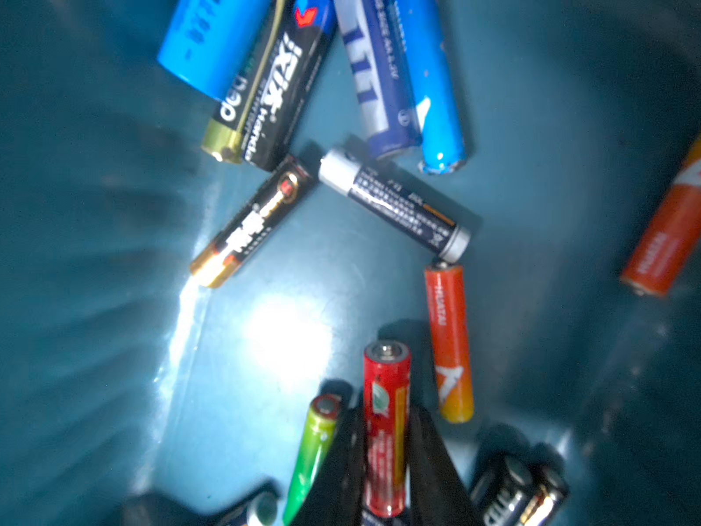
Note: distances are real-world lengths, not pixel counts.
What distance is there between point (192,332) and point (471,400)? About 9.1 cm.
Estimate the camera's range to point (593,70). About 6.9 cm.
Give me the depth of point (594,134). About 7.2 cm.
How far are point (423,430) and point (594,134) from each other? About 8.6 cm.
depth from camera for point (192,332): About 10.2 cm.
